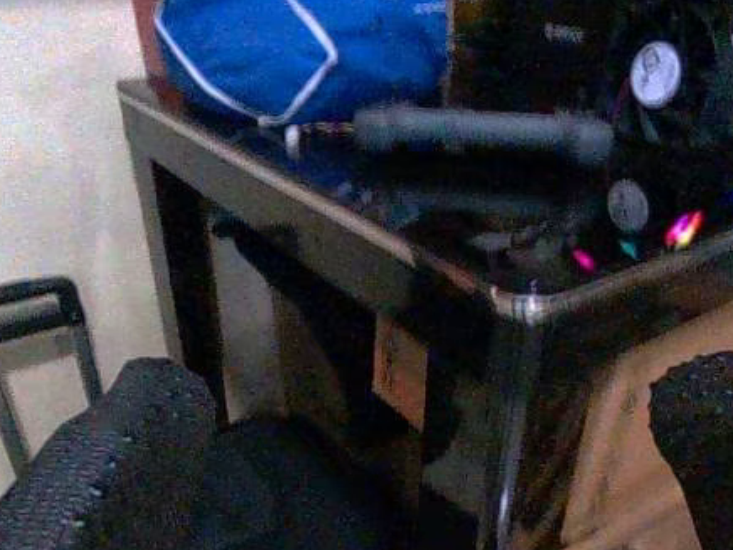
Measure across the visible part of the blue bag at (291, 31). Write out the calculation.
Real size ≈ 27.3 cm
Opposite edges: (157, 31), (446, 31)
Apparent size = 446 − 157 = 289 px
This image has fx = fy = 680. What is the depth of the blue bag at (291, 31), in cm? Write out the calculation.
Distance = focal length × real size / apparent size = 680 × 27.3 / 289 = 64.2 cm
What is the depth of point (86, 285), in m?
0.94
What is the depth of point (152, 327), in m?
1.02
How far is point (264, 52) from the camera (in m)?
0.59
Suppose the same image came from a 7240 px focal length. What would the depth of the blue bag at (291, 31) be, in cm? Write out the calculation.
Distance = focal length × real size / apparent size = 7240 × 27.3 / 289 = 683.9 cm
